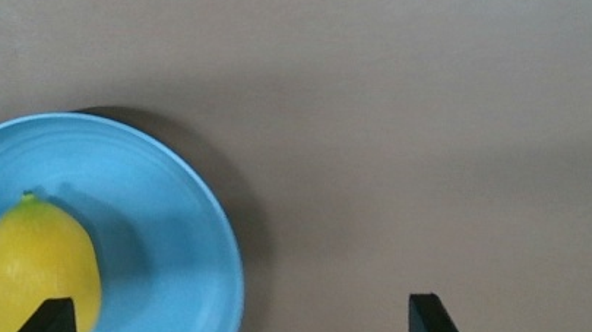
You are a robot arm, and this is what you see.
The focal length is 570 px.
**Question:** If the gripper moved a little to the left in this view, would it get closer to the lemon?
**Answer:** yes

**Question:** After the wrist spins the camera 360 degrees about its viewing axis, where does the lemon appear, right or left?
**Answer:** left

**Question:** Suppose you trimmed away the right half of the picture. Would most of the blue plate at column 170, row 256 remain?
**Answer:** yes

